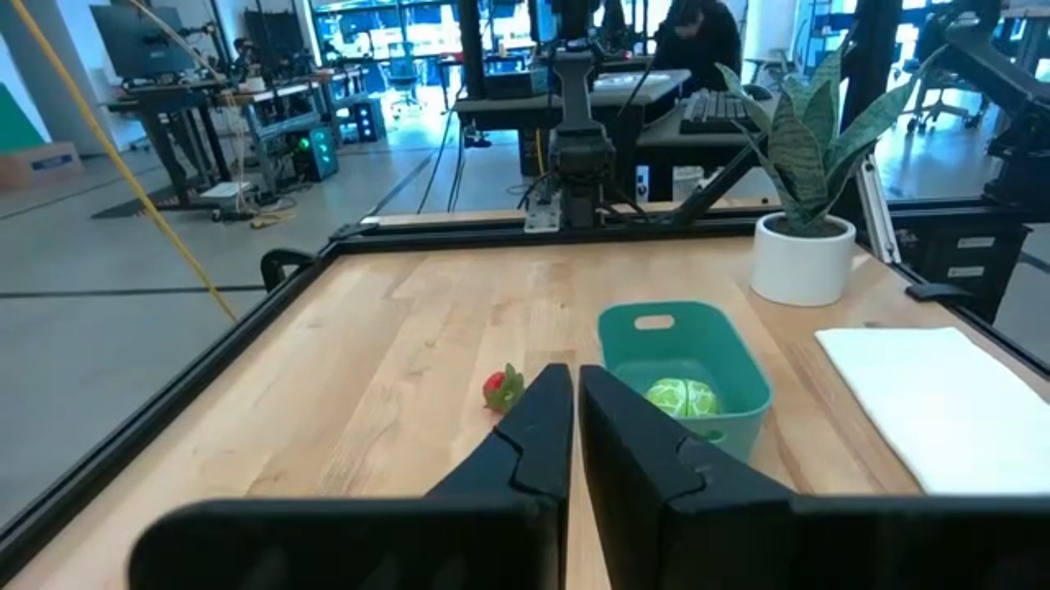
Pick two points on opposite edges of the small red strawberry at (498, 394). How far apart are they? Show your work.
True size ≈ 3.5 cm
Edges: (488, 406), (517, 373)
Size in pixels = √((517 − 488)² + (406 − 373)²) = 44 px
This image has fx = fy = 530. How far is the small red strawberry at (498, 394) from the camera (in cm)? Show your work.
Distance from the camera = focal length × true size / size in pixels = 530 × 3.5 / 44 = 42.2 cm
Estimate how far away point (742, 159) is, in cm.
70.1
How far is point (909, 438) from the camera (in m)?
0.364
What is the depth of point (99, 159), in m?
5.492
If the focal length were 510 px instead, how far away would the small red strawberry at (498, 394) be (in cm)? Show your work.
Distance from the camera = focal length × true size / size in pixels = 510 × 3.5 / 44 = 40.6 cm
